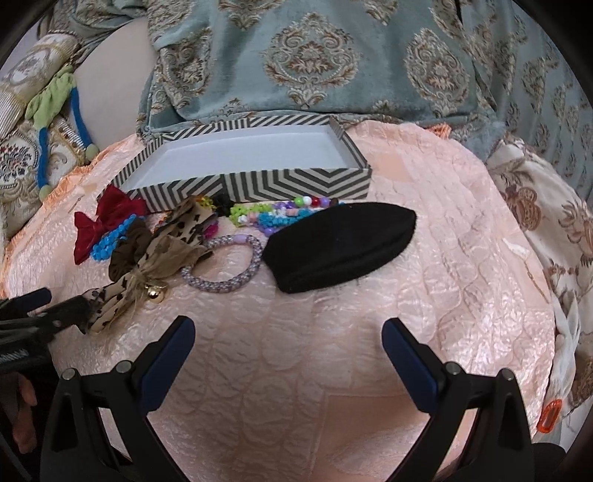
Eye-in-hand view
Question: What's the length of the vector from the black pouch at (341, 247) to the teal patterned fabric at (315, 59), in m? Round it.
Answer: ~0.46 m.

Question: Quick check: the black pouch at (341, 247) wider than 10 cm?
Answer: Nope.

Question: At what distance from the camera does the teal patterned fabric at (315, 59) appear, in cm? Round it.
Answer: ~35 cm.

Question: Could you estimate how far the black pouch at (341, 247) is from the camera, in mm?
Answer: ~141 mm.

